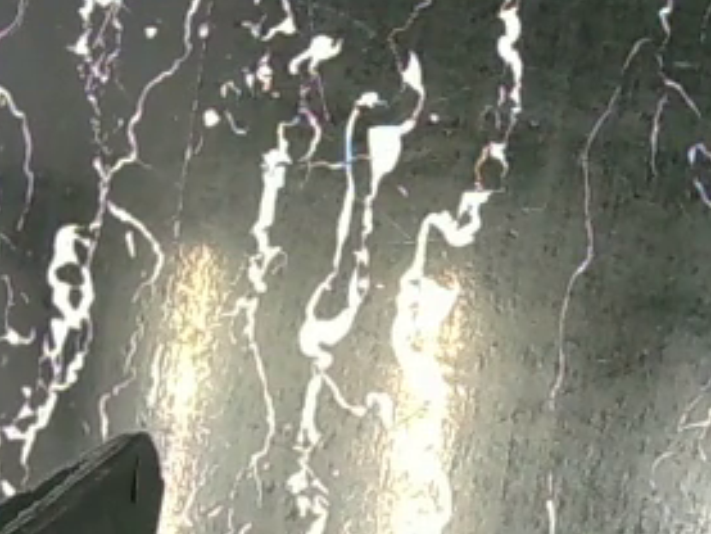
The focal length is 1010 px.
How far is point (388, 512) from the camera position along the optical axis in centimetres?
37.9

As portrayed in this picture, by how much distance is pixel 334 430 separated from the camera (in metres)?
0.391

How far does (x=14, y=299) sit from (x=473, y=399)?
0.224m

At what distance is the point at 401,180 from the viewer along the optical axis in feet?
1.251

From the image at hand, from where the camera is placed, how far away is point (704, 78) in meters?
0.330

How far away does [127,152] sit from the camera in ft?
1.450

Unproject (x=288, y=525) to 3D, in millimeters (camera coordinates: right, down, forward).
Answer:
(-26, 103, 399)

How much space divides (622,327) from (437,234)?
7.7 cm

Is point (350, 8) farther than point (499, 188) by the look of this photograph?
Yes

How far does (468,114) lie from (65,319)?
0.670 feet

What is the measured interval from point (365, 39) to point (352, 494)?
174mm

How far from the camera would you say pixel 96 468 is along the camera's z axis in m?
0.130

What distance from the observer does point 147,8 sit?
440 millimetres

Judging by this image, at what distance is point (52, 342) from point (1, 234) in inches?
2.25

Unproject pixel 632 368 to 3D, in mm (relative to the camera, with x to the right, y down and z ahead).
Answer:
(96, 35, 338)

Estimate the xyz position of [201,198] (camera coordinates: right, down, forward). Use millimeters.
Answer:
(-62, -27, 423)

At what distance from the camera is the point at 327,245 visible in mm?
395

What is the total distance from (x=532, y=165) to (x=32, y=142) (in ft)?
0.769

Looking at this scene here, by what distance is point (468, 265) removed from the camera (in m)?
0.368
